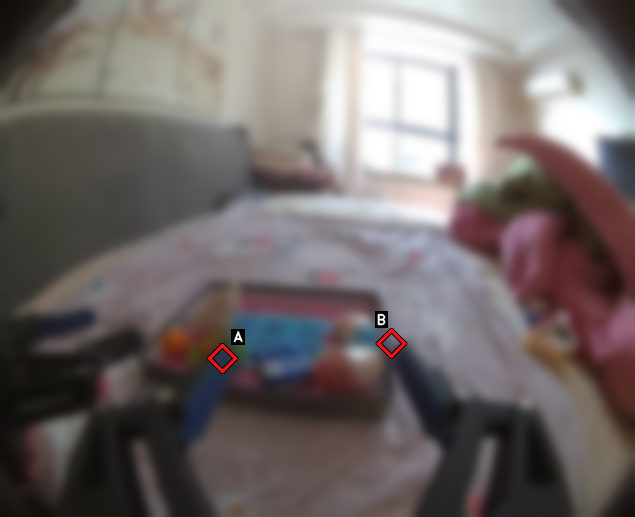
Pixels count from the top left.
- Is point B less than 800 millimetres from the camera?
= Yes
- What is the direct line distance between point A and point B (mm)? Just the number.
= 279
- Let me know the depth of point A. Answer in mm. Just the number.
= 101
